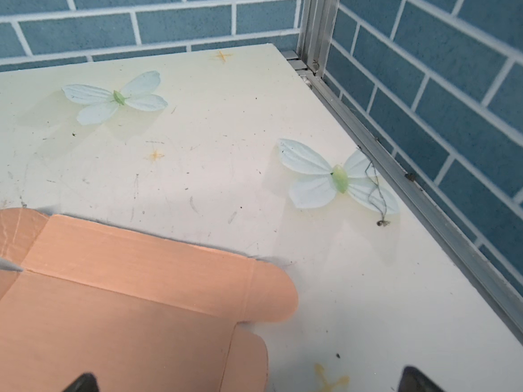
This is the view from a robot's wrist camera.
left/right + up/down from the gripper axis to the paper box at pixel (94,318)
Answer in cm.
Left 8.6 cm, then down 4.4 cm

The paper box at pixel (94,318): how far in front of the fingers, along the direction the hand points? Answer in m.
Approx. 0.072 m

